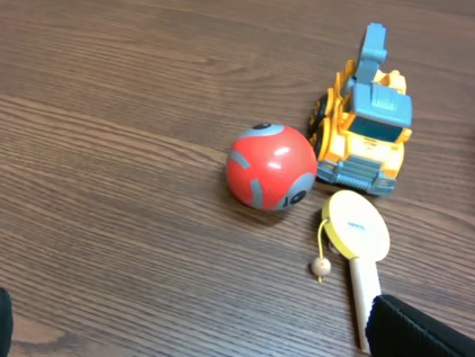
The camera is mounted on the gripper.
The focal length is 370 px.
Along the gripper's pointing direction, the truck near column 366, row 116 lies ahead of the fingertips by 160 millimeters.
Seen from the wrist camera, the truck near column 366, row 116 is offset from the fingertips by 113 millimeters to the right.
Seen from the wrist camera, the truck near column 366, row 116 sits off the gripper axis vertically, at 4 millimeters up.
